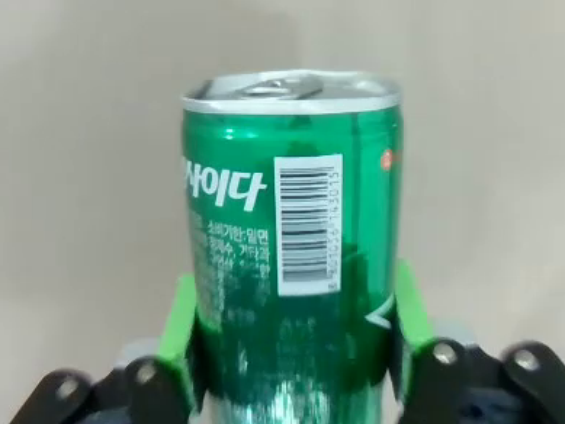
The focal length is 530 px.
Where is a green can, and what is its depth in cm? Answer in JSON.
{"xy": [291, 153], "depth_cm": 10.1}
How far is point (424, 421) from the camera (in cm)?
8.5
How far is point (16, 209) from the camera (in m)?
0.19
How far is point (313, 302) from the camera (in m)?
0.11
